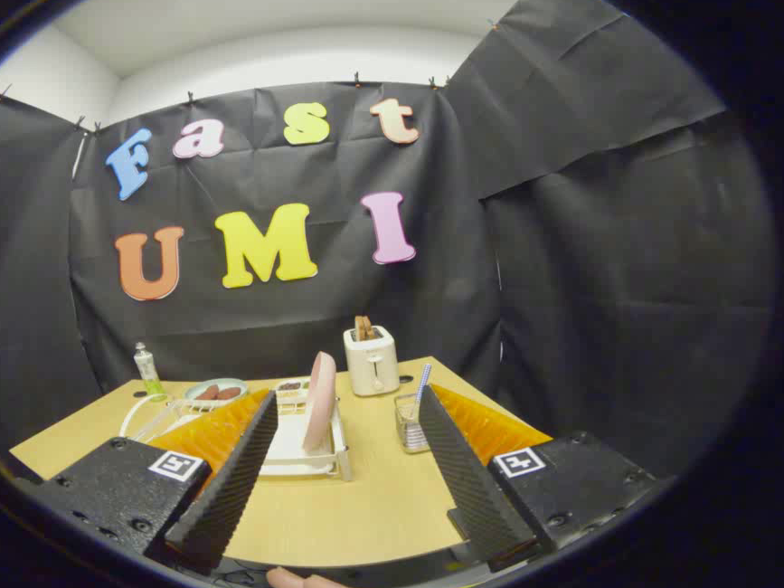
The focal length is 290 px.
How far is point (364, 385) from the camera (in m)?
0.70
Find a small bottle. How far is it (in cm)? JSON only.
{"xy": [142, 357], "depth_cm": 64.9}
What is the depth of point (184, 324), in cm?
94.0
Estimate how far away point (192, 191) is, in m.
0.97
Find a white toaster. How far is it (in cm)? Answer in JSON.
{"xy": [371, 355], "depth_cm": 70.5}
